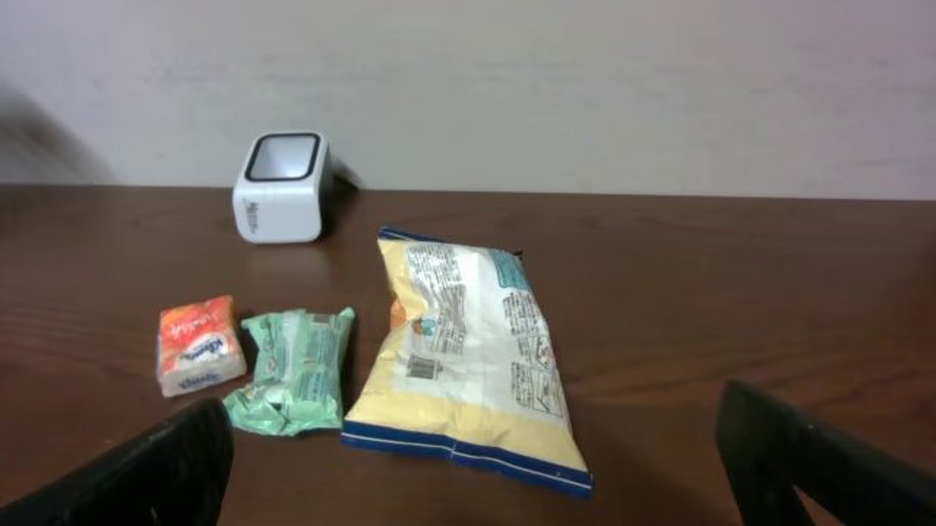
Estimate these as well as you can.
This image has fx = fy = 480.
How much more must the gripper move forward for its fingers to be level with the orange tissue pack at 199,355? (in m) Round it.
It's 0.19m.
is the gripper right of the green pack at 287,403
Yes
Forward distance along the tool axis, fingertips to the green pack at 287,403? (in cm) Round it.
The green pack at 287,403: 14cm.
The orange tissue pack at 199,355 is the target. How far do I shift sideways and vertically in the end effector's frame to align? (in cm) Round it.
You'd move 18cm to the left and 12cm down.
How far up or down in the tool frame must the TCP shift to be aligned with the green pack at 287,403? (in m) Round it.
Move 0.12m down.
